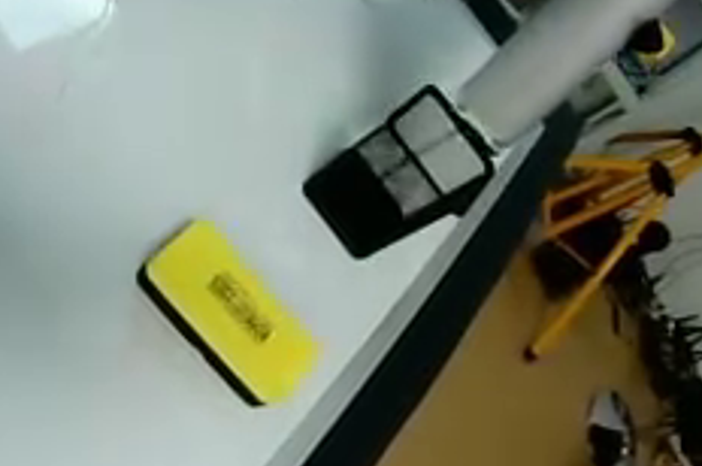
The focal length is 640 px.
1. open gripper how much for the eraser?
approx. 2.1 inches
